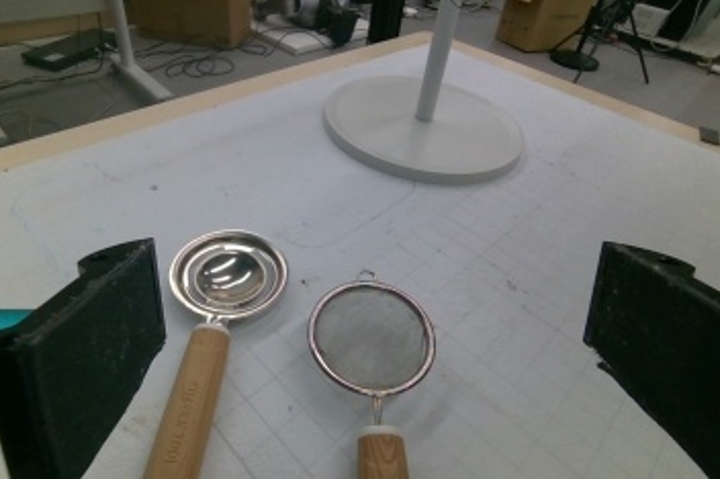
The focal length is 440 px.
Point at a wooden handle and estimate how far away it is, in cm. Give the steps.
Pixel: (189, 412)
Edge pixels: (169, 398), (214, 412)
Span in the image = √((214 − 169)² + (412 − 398)²) = 47 px
Actual span ≈ 2.2 cm
Distance = focal length × actual span ÷ span in the image = 440 × 2.2 ÷ 47 = 20.6 cm
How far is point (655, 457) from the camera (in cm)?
22.8
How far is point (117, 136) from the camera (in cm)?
42.3
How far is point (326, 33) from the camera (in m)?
2.286
